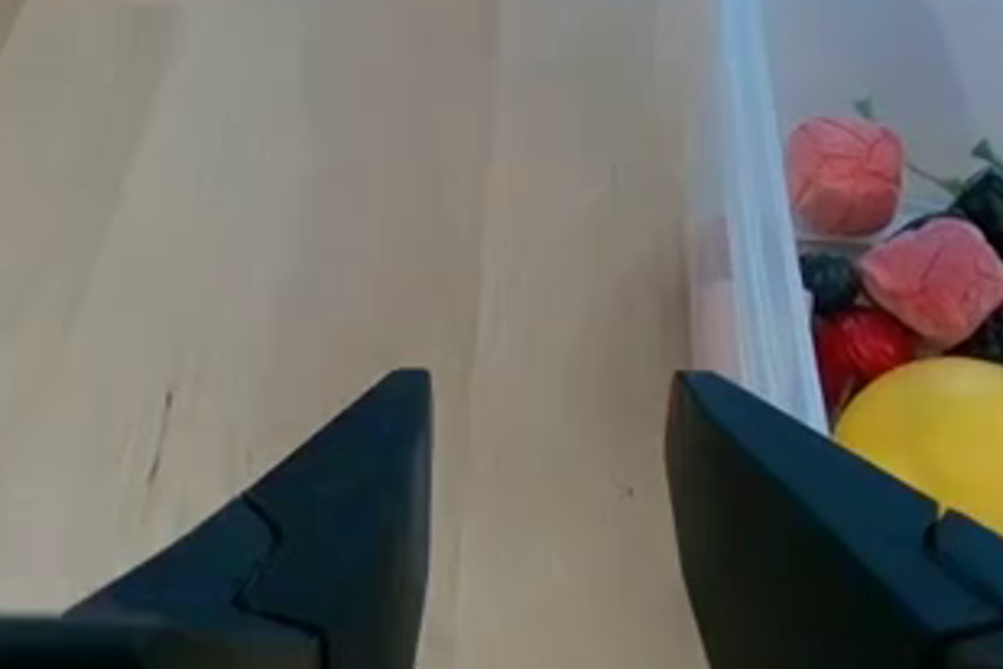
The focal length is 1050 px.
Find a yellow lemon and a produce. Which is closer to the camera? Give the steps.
Yellow lemon: pixel (955, 423), depth: about 21.9 cm
Produce: pixel (933, 274), depth: about 24.7 cm
Comparison: 21.9 < 24.7
Closer to the camera: yellow lemon
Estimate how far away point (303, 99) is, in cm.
30.7
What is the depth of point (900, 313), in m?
0.249
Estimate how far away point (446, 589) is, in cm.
22.1
